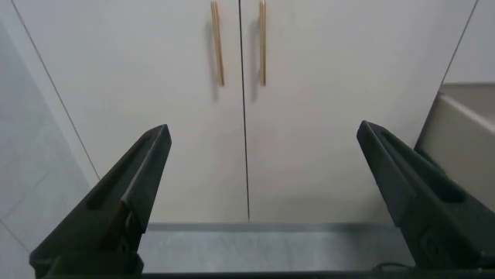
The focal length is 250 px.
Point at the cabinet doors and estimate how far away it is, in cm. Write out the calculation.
Pixel: (309, 116)
Opposite edges: (246, 109), (428, 111)
Span in pixels = sqrt((428 - 246)**2 + (111 - 109)**2) = 182 px
Actual span ~ 40.8 cm
Depth = focal length * actual span / span in pixels = 250 * 40.8 / 182 = 56.0 cm
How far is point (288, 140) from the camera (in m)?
0.608
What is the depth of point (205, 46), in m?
0.486
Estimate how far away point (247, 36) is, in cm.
47.3
